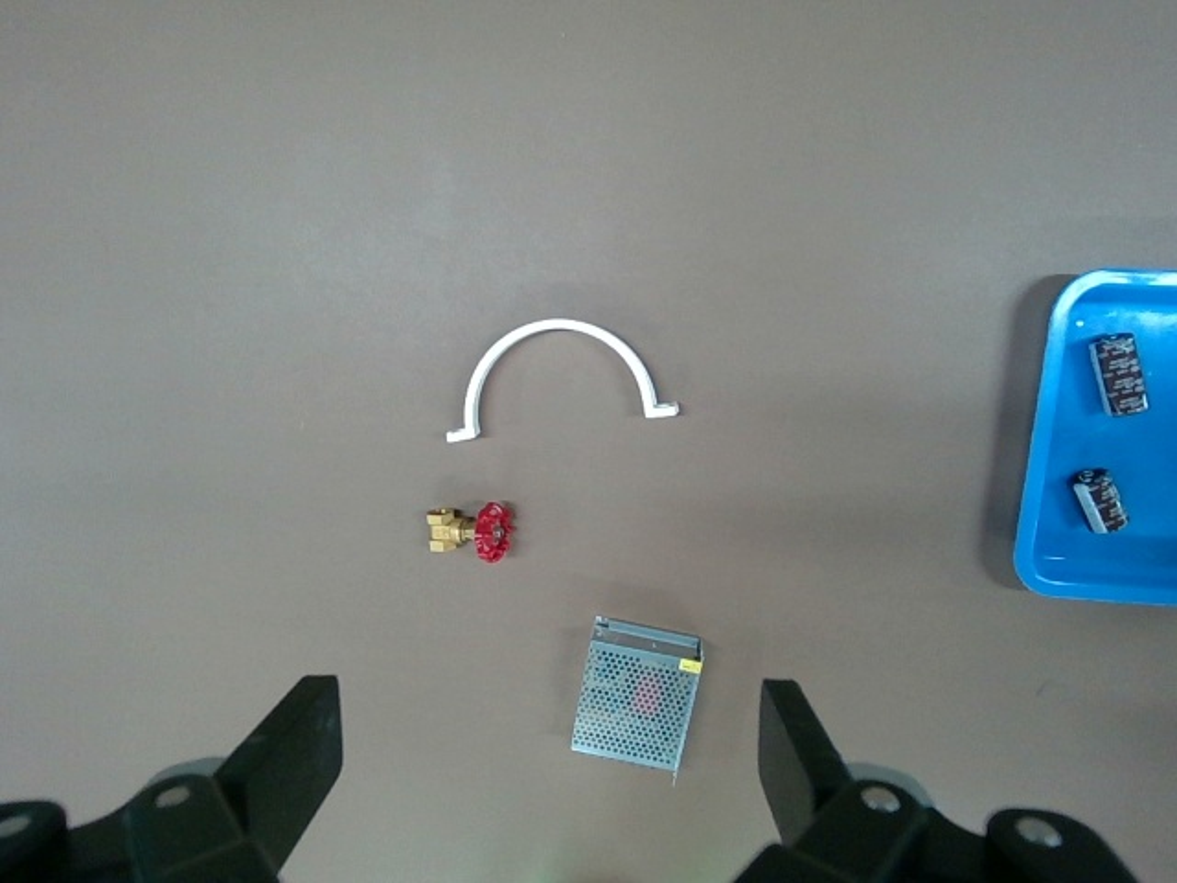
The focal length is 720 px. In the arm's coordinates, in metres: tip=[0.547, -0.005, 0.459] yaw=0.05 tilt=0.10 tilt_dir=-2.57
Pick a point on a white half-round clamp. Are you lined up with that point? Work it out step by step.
White half-round clamp: at (655, 409)
Going straight down, the gripper lands at: (629, 446)
Offset right in the picture ≈ 0.023 m
Offset up in the picture ≈ 0.034 m
Picture right, in the arm's axes = (cos(yaw), sin(yaw)) = (cos(0.05), sin(0.05)) = (0.999, 0.050)
Picture up, in the arm's axes = (-sin(yaw), cos(yaw)) = (-0.050, 0.999)
Move = offset right × picture right + offset up × picture up = 0.023 × (0.999, 0.050) + 0.034 × (-0.050, 0.999) = (0.021, 0.035) m
New position = tip + move = (0.547, -0.005) + (0.021, 0.035) = (0.568, 0.030) m
Length of the move = √(0.021² + 0.035²) = 0.041 m
Lined up (within 0.02 m)? 0.041 ≥ 0.02, so no
